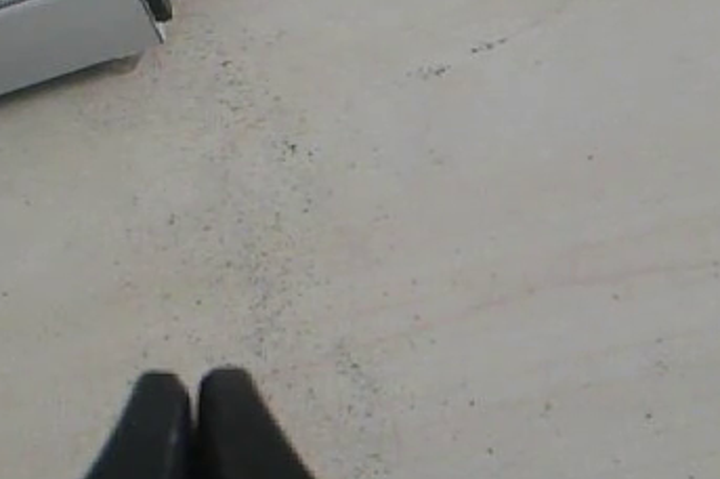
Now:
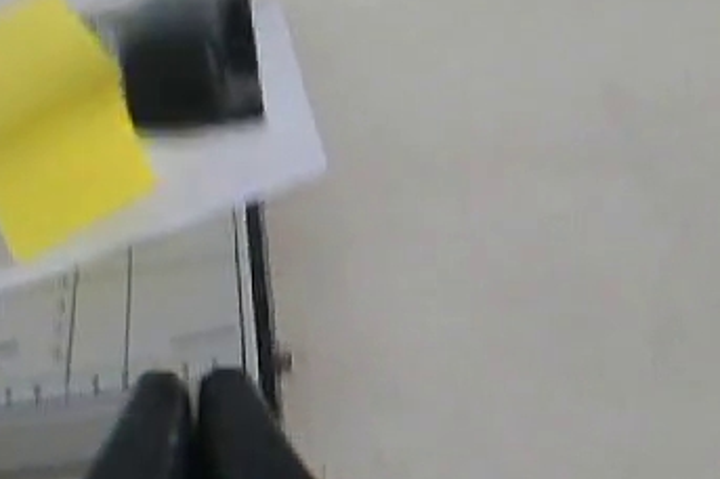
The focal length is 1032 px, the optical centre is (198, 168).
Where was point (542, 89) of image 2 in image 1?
out of view
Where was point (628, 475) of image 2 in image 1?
[557, 13]
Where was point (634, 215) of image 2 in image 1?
out of view
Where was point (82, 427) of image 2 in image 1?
out of view
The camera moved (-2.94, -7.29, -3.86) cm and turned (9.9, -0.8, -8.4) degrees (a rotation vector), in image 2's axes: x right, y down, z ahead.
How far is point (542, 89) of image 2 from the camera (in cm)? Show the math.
Match in image 1: out of view, so can't triangulate
Depth ≈ 44.0 cm
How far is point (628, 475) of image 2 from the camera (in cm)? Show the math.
Match in image 1: (557, 13)
Lens distortion: small
Corrected for the turn = (557, 13) rotated by (-9.9, 0.8, 8.4) degrees = (577, 246)
Parallax in y = 246 − 475 = -229 px
Pixels from centre = 246 − 168 = 78 px
Depth = (focal length × move down − pixels from centre × move ahead) / parallax = (1032 × (-7.29) − 78 × (-3.86)) / (-229) = (-7523.28 − (-301.08)) / (-229) = -7222.2 / (-229) = 31.5 cm
